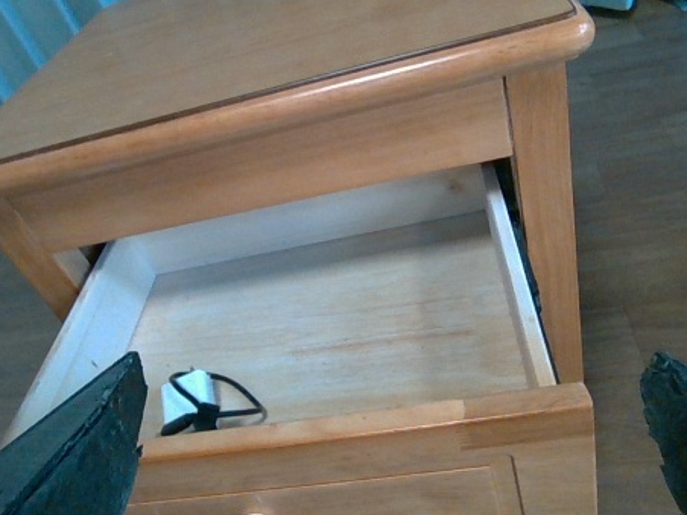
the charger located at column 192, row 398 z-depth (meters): 0.421
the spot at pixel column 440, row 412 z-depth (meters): 0.282
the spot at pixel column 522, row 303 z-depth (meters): 0.363
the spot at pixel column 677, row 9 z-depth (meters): 1.301
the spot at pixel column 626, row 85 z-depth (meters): 1.144
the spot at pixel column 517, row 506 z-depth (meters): 0.322
